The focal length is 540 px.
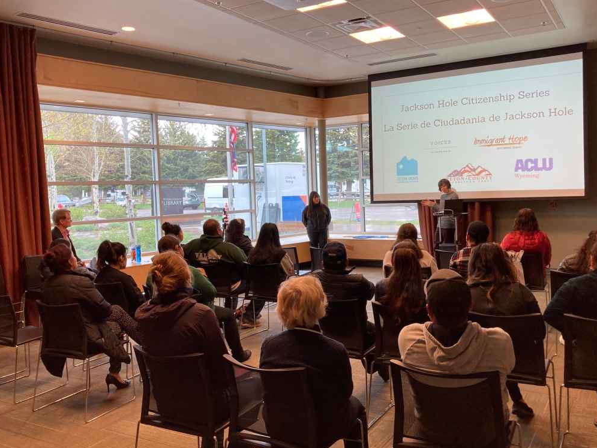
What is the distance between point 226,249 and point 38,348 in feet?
6.91

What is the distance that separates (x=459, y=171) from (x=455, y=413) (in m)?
7.09

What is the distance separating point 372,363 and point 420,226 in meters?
6.43

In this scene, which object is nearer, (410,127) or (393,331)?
(393,331)

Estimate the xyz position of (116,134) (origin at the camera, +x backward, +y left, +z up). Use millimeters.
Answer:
(-8056, 2688, 1325)

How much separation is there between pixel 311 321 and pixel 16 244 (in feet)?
16.0

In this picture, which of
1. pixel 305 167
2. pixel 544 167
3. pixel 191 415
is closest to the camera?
pixel 191 415

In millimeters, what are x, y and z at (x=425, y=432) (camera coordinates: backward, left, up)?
(-2128, -499, -819)

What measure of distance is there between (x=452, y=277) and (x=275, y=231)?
3.25m

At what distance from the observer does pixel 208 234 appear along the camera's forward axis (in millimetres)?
5386

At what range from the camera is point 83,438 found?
3426 mm

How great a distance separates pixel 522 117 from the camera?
7990mm

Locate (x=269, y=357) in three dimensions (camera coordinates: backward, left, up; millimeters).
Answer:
(-2232, 120, -546)

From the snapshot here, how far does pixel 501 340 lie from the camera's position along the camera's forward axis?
2136 millimetres

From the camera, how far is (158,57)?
25.0 ft

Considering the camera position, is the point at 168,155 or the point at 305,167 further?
the point at 305,167

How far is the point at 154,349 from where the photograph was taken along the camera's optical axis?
2608mm

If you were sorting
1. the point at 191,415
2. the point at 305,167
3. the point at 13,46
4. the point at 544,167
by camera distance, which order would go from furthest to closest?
the point at 305,167, the point at 544,167, the point at 13,46, the point at 191,415

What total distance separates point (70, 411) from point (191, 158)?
19.0 feet

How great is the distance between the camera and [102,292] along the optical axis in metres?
4.24

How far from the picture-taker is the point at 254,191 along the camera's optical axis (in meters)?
10.3

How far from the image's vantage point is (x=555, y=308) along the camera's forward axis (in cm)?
284

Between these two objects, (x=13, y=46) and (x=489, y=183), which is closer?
(x=13, y=46)
